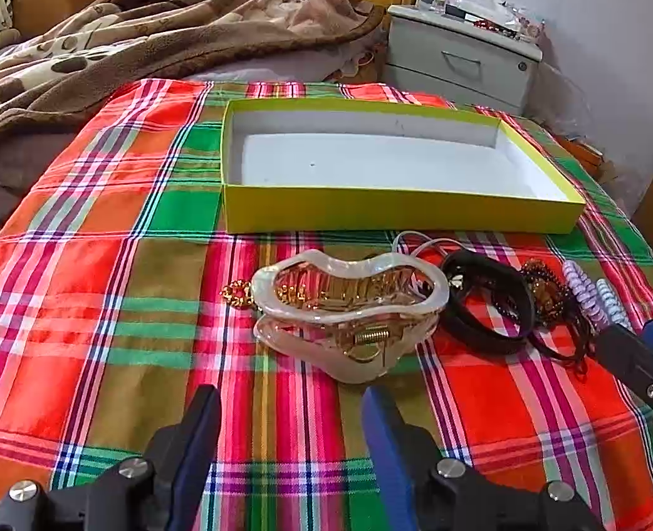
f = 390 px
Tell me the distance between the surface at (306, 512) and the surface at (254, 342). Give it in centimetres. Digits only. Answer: 8.3
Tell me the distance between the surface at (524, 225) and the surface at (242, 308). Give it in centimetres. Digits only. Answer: 21.4
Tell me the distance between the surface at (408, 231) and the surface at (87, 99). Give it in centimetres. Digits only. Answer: 47.2
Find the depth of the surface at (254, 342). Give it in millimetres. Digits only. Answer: 177
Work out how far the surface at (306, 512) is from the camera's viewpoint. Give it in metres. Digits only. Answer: 0.122
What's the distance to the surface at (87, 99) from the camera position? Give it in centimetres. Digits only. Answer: 42.8
